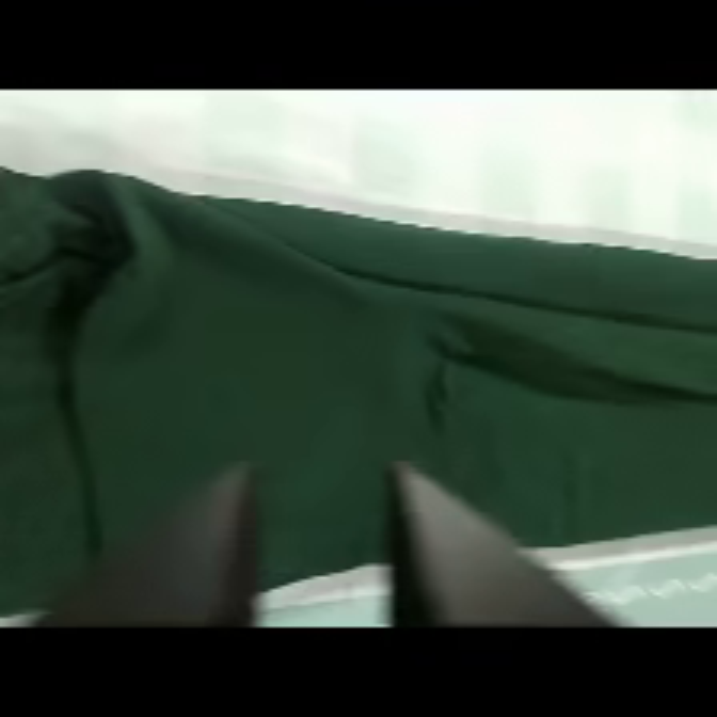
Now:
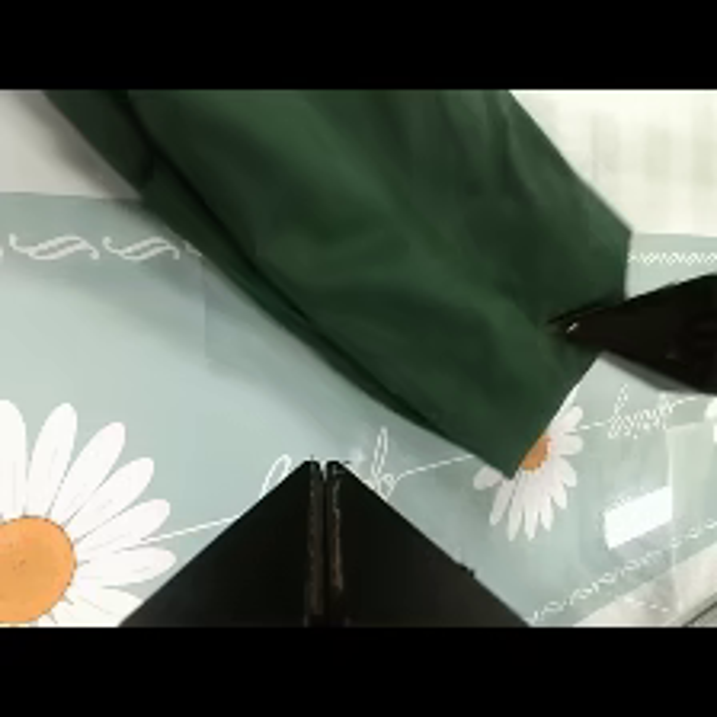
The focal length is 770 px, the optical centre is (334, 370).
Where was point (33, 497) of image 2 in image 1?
out of view
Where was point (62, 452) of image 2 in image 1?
out of view
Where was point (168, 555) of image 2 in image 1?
out of view
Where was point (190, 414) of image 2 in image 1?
out of view
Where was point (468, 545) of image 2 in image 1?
out of view
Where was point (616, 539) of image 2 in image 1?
out of view
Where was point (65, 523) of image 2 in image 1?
out of view
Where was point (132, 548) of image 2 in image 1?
out of view
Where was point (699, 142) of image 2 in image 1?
out of view
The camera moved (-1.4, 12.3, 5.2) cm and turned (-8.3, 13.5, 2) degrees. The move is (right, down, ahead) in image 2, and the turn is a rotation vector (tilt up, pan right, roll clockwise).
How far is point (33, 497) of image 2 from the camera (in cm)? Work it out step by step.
Match in image 1: out of view, so can't triangulate
Estimated depth ≈ 26.9 cm
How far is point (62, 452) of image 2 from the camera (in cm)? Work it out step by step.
Match in image 1: out of view, so can't triangulate
Estimated depth ≈ 27.6 cm
